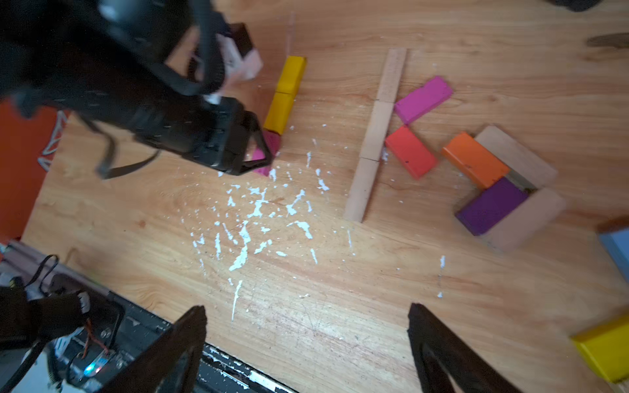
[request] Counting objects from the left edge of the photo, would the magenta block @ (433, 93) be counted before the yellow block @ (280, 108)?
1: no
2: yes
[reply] 1: no
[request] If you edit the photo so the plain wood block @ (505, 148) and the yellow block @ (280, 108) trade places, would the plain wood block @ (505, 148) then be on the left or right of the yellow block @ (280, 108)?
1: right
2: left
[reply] 2: left
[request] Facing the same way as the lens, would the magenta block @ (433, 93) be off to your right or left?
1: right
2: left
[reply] 1: right
